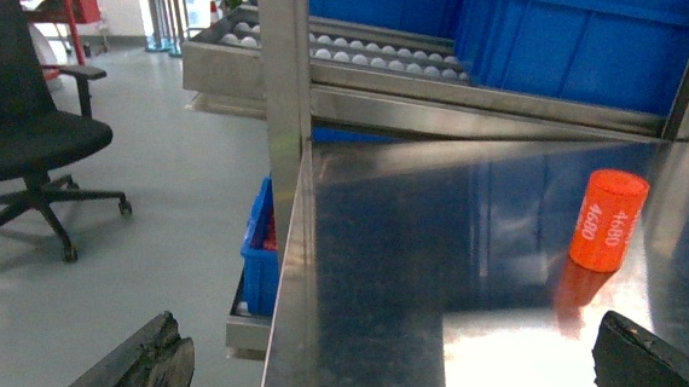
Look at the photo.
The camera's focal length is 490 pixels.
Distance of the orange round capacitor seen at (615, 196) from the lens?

40.4 centimetres

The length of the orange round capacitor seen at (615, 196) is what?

9.0 centimetres

